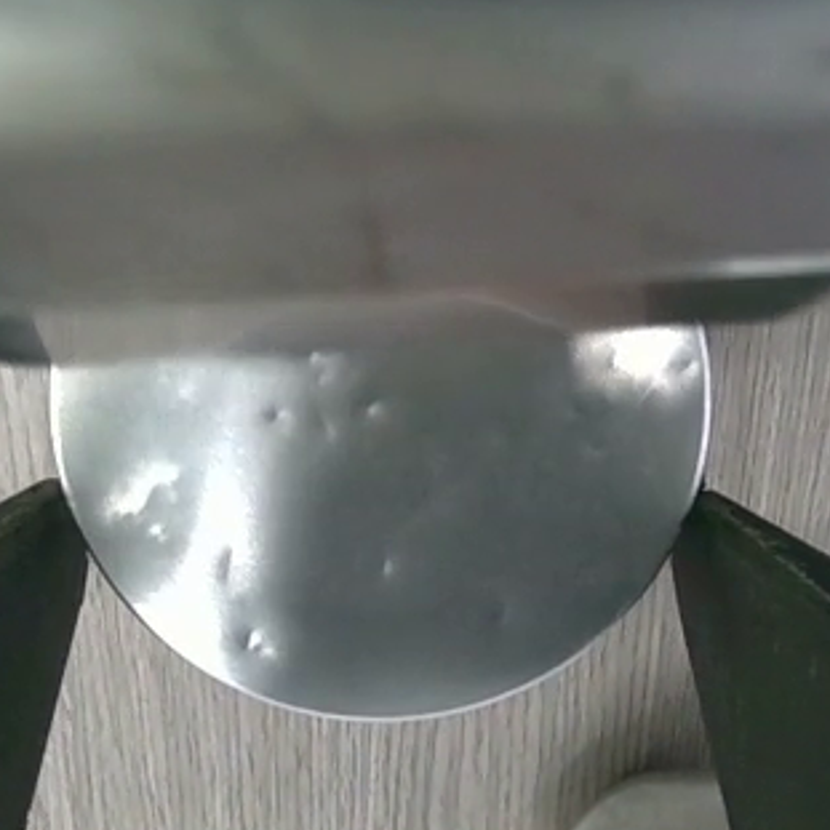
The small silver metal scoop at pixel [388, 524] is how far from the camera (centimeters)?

Roughly 13.4 centimeters

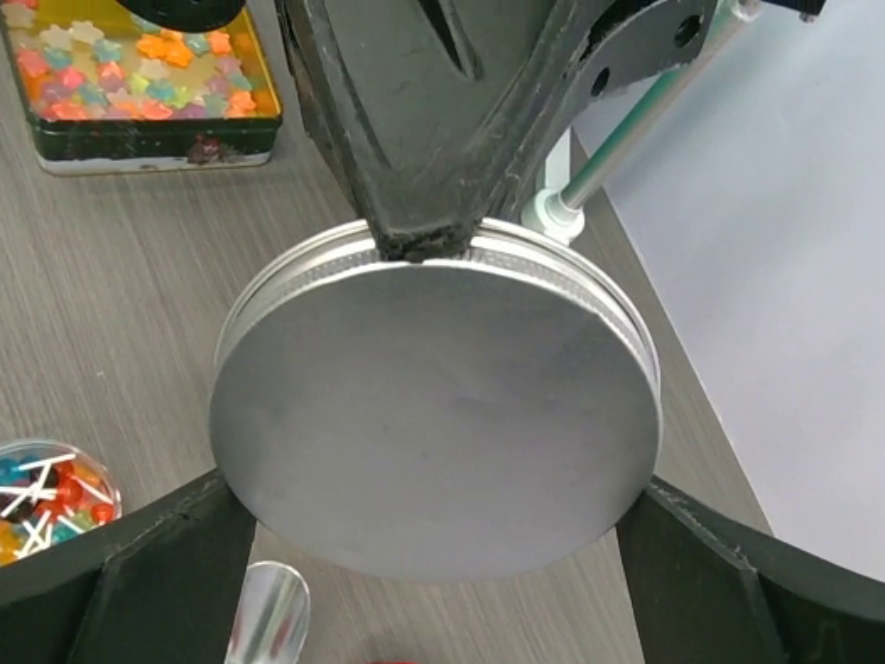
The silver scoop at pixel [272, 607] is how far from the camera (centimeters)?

Roughly 42.6 centimeters

